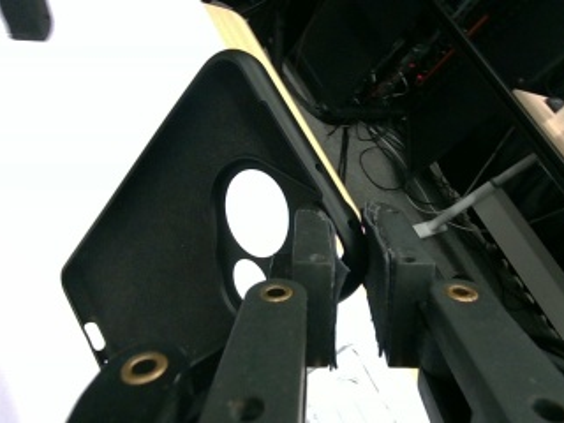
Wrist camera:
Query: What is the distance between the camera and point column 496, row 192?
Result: Roughly 148.9 centimeters from the viewpoint.
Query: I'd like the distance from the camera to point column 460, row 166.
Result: Depth: 182.3 centimeters.
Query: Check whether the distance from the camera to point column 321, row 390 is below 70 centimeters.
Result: yes
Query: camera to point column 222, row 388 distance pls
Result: Estimated at 5.1 centimeters.
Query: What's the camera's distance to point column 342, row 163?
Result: I'd estimate 169.4 centimeters.
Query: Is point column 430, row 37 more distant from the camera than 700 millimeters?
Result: yes
